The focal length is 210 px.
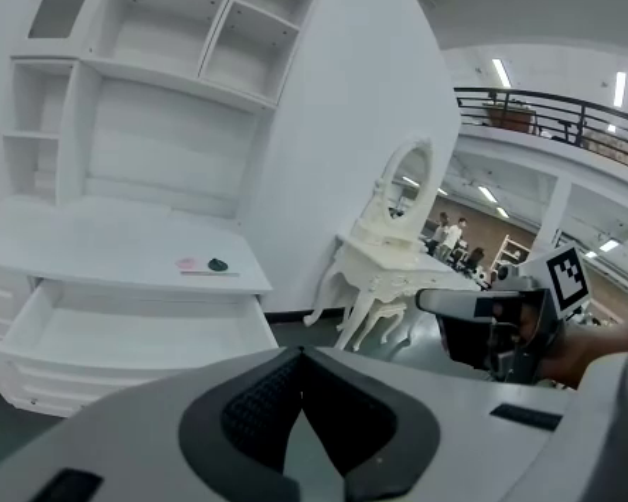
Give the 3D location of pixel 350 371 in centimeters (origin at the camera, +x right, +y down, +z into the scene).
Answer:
(1.5, 4.9, 8.2)

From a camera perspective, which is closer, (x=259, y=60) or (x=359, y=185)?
(x=259, y=60)

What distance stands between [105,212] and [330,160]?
1.099m

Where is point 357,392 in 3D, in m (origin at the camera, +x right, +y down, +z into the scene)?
(0.015, 0.049, 0.067)

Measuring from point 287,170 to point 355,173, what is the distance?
0.465m

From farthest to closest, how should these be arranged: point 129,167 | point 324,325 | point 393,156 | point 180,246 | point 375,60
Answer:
point 324,325
point 393,156
point 375,60
point 129,167
point 180,246

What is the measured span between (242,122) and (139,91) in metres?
0.465

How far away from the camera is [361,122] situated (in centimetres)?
113.6

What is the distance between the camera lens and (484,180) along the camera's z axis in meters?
4.018

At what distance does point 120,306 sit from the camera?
43.6 centimetres

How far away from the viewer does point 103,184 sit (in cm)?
63.8

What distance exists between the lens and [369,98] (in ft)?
3.556

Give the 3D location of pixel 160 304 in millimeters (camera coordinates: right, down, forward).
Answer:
(-429, 157, 512)

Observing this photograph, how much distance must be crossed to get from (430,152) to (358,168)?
2.314 feet

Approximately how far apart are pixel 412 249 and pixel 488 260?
4384 mm

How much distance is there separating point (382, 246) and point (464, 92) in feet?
14.602

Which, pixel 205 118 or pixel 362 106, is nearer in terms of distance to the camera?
pixel 205 118

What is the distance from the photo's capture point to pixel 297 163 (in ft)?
3.511

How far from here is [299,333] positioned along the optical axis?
1.542 m

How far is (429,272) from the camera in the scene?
4.704 feet

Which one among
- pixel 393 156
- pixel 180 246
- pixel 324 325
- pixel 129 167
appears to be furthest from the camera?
pixel 324 325

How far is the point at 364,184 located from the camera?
4.490 feet

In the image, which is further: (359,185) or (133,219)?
(359,185)
